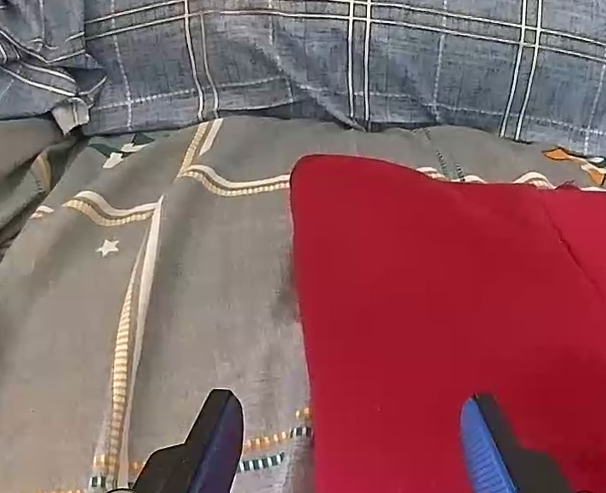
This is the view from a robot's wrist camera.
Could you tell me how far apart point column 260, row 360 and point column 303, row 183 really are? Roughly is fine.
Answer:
It's about 105 mm.
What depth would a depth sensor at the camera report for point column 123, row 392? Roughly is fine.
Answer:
236 mm or so.
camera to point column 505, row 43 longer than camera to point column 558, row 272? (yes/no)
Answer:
yes
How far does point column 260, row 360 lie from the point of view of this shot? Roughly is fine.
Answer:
It's 254 mm away.
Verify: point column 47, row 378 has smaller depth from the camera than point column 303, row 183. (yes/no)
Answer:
yes
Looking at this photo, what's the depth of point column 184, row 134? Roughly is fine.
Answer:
The camera is 427 mm from point column 184, row 134.
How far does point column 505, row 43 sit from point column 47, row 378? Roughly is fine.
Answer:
The distance is about 437 mm.
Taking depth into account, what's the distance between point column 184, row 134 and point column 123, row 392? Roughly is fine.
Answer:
It's about 251 mm.
